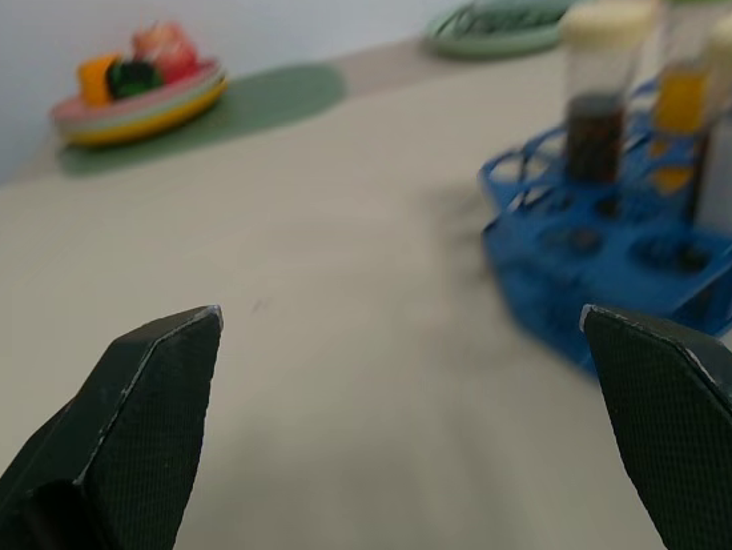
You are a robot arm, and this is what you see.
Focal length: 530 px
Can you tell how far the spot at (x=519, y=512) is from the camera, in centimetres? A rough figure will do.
It's 16 cm away.

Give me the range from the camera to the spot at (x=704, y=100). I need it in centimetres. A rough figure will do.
Around 25 cm.

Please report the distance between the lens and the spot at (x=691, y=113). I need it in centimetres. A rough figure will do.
It's roughly 26 cm from the lens.

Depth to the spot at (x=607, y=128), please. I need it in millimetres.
Roughly 223 mm from the viewpoint.

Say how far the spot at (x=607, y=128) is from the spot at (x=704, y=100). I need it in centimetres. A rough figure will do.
Around 7 cm, point to point.

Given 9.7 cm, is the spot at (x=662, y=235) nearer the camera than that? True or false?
false

